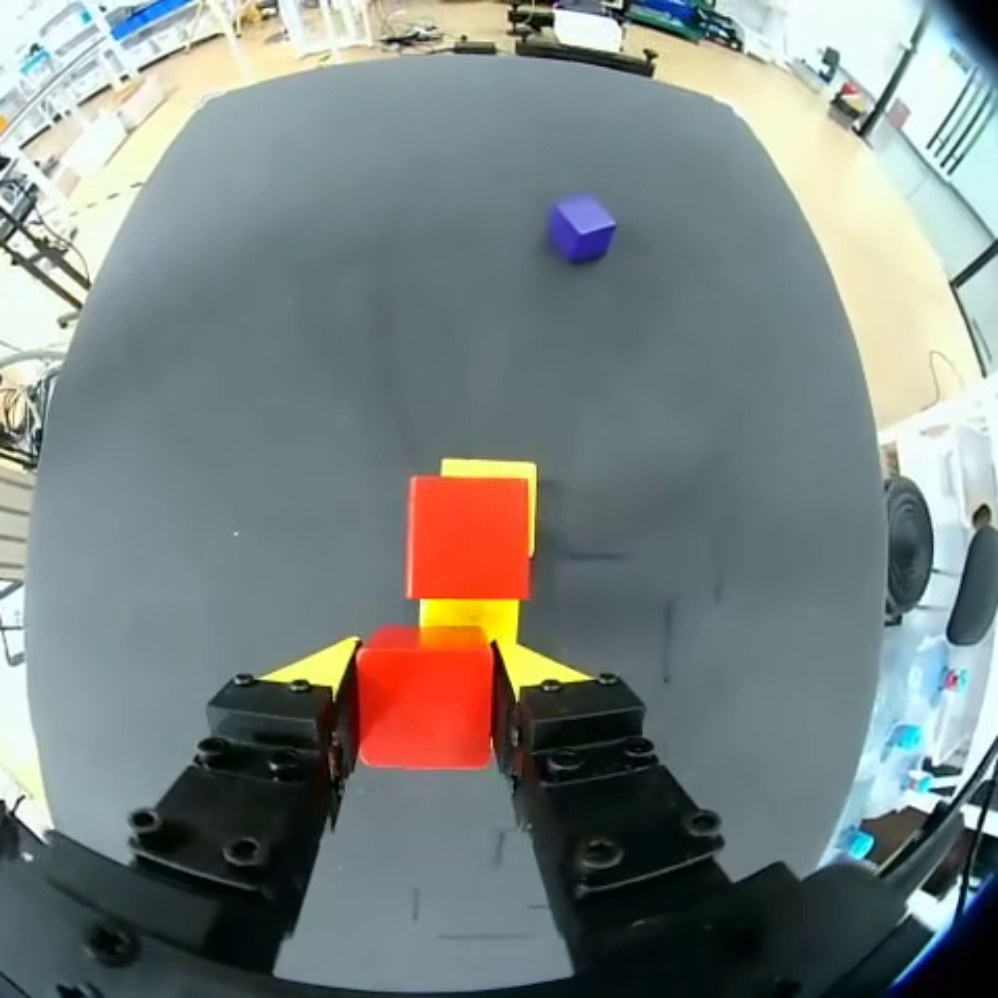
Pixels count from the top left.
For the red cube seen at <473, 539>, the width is 0.030 metres.
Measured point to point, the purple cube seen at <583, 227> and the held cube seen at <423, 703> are 0.261 metres apart.
